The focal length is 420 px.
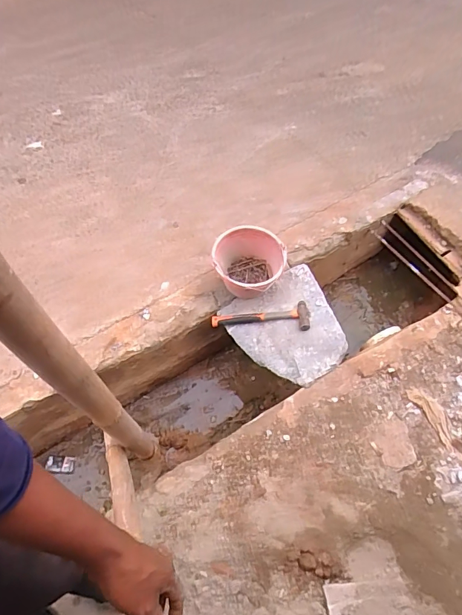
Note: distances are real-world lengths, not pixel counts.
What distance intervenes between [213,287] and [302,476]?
27.73 inches

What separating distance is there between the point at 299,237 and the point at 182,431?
0.90m

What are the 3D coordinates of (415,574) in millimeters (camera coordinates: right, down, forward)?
(472, 682, 1067)

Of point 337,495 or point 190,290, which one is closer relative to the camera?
point 337,495

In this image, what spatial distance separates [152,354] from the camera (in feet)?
4.92

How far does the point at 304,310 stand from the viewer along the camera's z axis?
55.95 inches

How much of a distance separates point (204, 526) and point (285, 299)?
0.77 metres

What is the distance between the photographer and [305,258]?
5.323ft

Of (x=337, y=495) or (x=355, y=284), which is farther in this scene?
(x=355, y=284)

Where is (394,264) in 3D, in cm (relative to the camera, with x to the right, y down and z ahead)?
(71.5, -18.6, 182.5)

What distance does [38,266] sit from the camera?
1.64 metres

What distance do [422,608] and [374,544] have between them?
0.537 feet

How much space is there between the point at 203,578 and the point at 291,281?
96.6 cm

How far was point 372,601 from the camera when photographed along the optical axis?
1.04 m

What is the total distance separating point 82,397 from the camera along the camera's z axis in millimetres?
768

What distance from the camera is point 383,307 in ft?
6.22

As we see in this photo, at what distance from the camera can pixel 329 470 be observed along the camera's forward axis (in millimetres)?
1199

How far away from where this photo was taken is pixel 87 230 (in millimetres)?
1726

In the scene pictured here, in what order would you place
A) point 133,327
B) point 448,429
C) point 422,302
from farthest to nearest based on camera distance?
1. point 422,302
2. point 133,327
3. point 448,429

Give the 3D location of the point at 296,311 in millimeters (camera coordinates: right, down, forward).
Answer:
(225, 13, 1434)

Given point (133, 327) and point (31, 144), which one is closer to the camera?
point (133, 327)

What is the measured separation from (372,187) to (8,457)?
1828mm

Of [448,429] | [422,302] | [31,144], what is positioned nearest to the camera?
[448,429]
